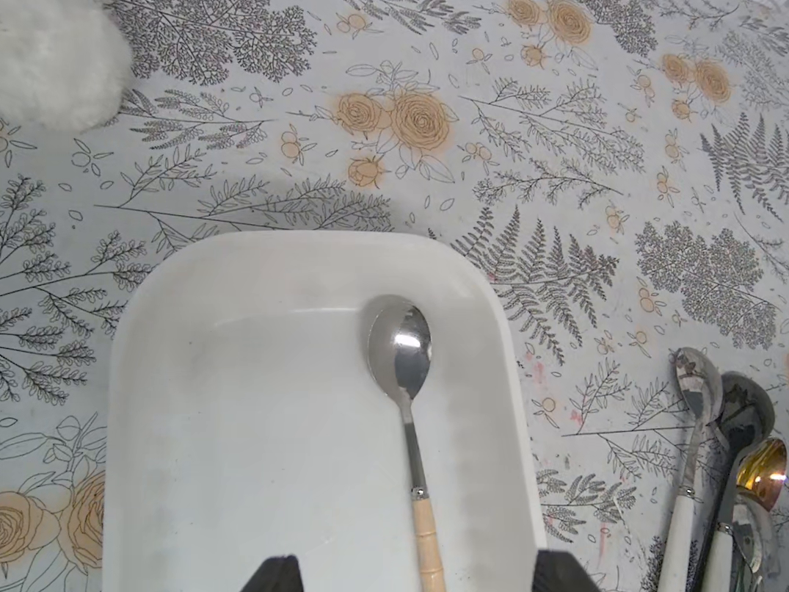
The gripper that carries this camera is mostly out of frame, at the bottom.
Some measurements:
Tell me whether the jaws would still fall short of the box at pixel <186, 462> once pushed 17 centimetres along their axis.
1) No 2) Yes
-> 1) No
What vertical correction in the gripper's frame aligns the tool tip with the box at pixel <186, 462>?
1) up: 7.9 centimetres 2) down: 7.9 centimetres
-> 2) down: 7.9 centimetres
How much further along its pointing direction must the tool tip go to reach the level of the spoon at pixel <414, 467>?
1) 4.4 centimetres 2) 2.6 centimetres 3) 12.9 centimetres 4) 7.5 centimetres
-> 3) 12.9 centimetres
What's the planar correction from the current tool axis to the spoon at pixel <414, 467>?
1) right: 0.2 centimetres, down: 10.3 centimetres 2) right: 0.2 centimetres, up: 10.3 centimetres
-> 1) right: 0.2 centimetres, down: 10.3 centimetres
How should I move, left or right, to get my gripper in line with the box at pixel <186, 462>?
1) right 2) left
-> 2) left
